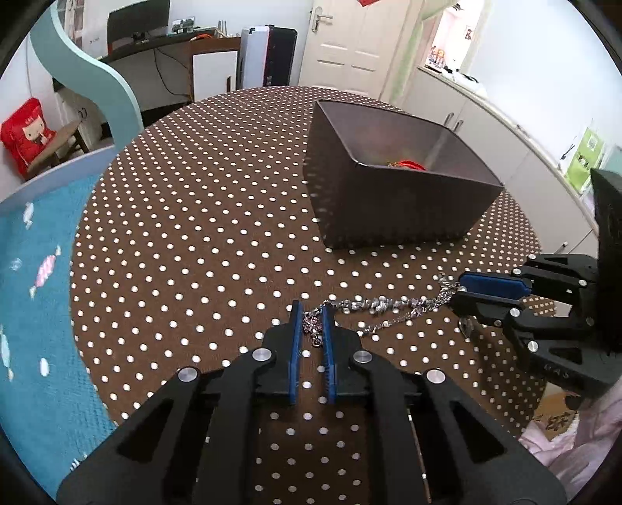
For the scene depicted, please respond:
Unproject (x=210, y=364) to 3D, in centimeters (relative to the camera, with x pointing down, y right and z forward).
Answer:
(5.9, -5.2, 10.4)

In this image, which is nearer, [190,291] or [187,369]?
[187,369]

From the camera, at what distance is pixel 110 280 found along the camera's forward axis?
4.53 inches

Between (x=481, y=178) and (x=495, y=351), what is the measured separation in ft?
0.48

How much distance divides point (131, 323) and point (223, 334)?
59 mm

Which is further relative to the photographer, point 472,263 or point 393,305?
point 472,263

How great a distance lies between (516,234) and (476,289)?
0.592 feet

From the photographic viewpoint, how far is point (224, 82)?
1109 millimetres

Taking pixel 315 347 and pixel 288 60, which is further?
pixel 288 60

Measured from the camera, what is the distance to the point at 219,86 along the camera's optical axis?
1119mm

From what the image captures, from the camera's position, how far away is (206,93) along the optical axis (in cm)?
112.6

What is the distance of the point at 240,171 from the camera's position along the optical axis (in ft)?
0.64

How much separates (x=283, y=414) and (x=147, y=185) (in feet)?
0.66

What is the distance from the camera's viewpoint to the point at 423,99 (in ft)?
3.16

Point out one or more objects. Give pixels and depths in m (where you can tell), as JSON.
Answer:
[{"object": "silver chain", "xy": [385, 305]}, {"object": "grey bin", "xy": [389, 202], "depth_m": 0.131}]

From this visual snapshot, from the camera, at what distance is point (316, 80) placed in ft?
5.57

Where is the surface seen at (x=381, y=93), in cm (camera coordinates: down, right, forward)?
(-154.8, 68.3, 190.8)

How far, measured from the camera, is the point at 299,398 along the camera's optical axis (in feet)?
0.34
